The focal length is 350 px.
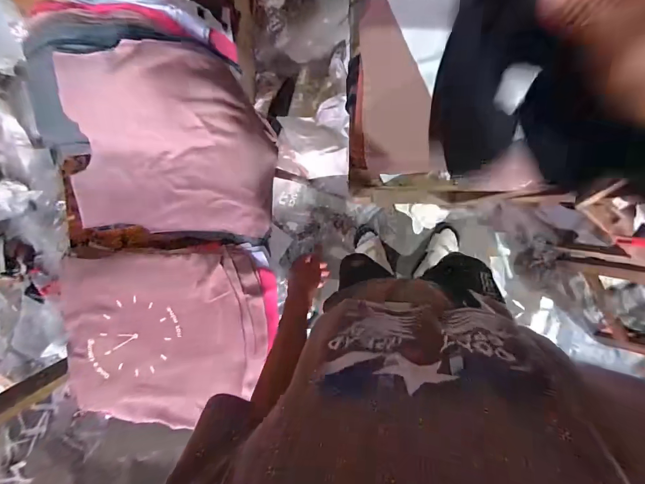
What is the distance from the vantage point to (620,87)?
194mm

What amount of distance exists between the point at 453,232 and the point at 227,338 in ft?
3.496

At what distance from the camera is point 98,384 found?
2.460 ft

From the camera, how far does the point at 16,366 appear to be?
1630 mm

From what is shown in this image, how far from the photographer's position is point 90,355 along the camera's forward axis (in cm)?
75.3

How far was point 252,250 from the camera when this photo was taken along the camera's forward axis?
732 millimetres

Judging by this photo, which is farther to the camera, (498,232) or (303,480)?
(498,232)

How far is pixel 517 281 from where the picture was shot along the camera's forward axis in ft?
4.555

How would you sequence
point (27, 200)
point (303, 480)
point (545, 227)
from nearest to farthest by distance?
point (303, 480)
point (545, 227)
point (27, 200)

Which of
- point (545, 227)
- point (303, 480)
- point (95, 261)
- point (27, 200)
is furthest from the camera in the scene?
point (27, 200)

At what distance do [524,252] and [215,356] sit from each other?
119.7 centimetres

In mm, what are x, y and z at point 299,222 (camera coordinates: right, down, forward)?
(-98, -83, 1495)

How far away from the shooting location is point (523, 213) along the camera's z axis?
4.294 feet

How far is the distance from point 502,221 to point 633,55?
1.294 m

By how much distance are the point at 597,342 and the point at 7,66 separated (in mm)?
3001

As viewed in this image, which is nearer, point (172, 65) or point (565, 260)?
point (172, 65)

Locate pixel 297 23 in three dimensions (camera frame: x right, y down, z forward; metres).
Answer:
(-0.103, -0.900, 1.421)

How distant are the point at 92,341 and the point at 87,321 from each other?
43mm

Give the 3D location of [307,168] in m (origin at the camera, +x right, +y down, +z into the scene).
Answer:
(-0.058, -0.290, 1.369)

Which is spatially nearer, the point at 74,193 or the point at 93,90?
the point at 93,90

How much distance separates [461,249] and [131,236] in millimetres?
1226

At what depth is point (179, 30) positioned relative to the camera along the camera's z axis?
68.0 centimetres

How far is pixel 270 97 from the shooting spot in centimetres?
139.7
